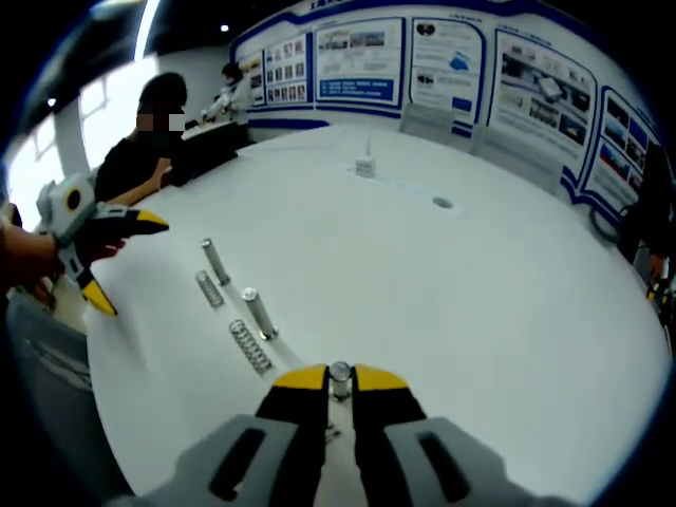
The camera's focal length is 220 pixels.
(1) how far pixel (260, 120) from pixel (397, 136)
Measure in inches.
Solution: 135.7
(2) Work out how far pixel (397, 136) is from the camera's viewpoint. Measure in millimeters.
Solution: 797
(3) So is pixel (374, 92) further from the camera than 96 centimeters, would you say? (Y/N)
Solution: Y
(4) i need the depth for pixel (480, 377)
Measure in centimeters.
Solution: 14.7
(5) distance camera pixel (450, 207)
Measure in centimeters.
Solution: 35.8
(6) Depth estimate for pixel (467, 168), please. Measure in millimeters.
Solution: 561
